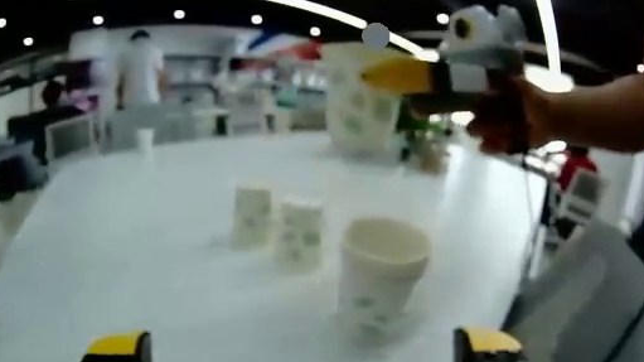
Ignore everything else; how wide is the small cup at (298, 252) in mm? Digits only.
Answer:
50
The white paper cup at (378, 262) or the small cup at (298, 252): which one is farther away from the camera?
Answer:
small cup
